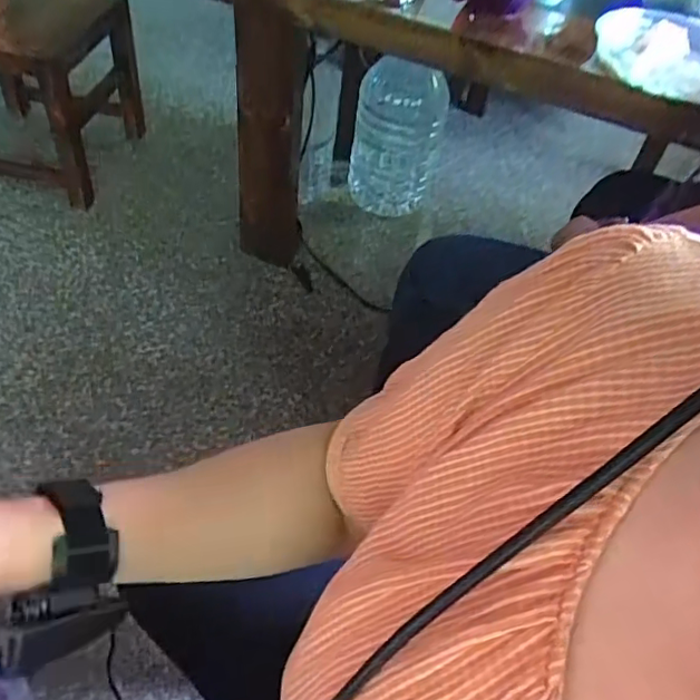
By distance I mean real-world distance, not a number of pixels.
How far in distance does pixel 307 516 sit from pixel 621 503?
256mm

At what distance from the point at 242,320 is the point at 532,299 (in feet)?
4.229

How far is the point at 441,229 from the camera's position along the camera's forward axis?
1.917 metres

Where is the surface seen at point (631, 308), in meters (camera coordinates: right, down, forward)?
(0.107, -0.016, 0.245)

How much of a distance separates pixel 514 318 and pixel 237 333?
1249mm

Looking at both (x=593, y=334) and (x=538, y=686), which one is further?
(x=593, y=334)

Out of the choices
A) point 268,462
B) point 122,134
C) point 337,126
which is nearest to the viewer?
point 268,462

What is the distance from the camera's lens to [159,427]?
1289 millimetres

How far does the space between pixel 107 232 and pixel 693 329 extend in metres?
1.631

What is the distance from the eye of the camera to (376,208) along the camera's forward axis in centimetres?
179.4

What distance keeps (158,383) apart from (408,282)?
0.670 meters

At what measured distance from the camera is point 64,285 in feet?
5.059

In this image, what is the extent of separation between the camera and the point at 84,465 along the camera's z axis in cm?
121.3

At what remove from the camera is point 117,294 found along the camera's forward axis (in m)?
1.501

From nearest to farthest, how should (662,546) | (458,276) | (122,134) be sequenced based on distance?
1. (662,546)
2. (458,276)
3. (122,134)

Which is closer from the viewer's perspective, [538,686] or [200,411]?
[538,686]

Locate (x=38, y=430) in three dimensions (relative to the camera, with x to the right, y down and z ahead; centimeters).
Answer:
(-61.0, 15.8, 125.8)

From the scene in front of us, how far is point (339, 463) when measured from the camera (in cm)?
40.0

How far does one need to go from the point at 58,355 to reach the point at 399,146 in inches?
37.87

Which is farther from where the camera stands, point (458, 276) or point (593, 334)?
point (458, 276)

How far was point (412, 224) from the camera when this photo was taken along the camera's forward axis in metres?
1.867

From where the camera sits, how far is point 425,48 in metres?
1.026

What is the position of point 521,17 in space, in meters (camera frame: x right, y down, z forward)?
(0.281, -0.547, 1.056)
